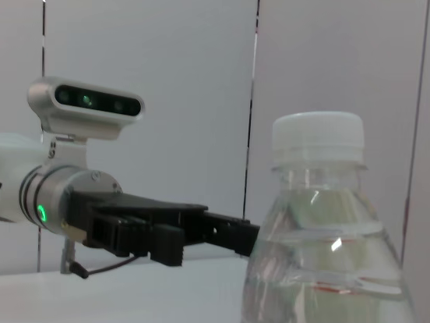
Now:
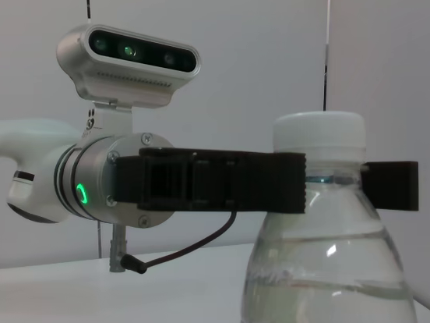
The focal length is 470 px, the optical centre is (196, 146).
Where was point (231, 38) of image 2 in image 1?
[171, 76]
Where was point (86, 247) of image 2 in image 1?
[26, 261]
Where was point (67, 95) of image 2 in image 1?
[18, 118]
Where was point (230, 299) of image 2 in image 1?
[162, 307]
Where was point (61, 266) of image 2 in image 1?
[1, 278]
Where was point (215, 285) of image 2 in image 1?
[148, 294]
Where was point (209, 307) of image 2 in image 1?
[142, 313]
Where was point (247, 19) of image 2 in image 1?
[185, 61]
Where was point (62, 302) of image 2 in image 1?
[6, 310]
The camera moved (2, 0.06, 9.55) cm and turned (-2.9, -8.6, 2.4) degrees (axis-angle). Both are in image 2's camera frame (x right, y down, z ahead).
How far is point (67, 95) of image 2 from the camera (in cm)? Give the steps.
Match in image 1: (18, 118)
Lens distortion: small
Corrected for the turn = (18, 118) rotated by (2.9, 8.6, -2.4) degrees = (93, 102)
Disparity in x = 93 - 67 = 26 px
Pixels from centre = 93 - 196 = -103 px
Depth = (focal length × move right - pixels from centre × move ahead) / disparity = (470 × 2 - (-103) × 9.55) / 26 = (940 - (-983.65)) / 26 = 1923.65 / 26 = 74.0 cm
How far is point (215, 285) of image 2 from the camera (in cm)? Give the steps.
Match in image 1: (148, 294)
Lens distortion: small
Corrected for the turn = (148, 294) rotated by (2.9, 8.6, -2.4) degrees = (225, 268)
Disparity in y = 268 - 285 = -17 px
Pixels from centre = 268 - 146 = 122 px
Depth = (focal length × move down - pixels from centre × move ahead) / disparity = (470 × 0.06 - 122 × 9.55) / (-17) = (28.2 - 1165.1) / (-17) = -1136.9 / (-17) = 66.9 cm
